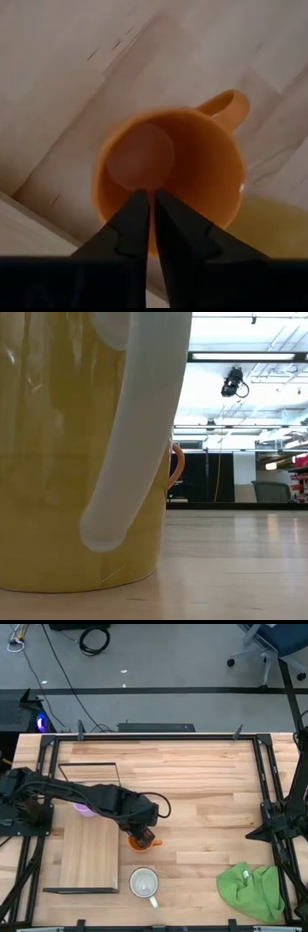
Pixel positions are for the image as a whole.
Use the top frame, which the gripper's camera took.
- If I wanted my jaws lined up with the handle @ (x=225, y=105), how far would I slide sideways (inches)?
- Maybe 2.1 inches right.
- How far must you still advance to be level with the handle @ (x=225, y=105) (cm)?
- About 8.1 centimeters, forward only.
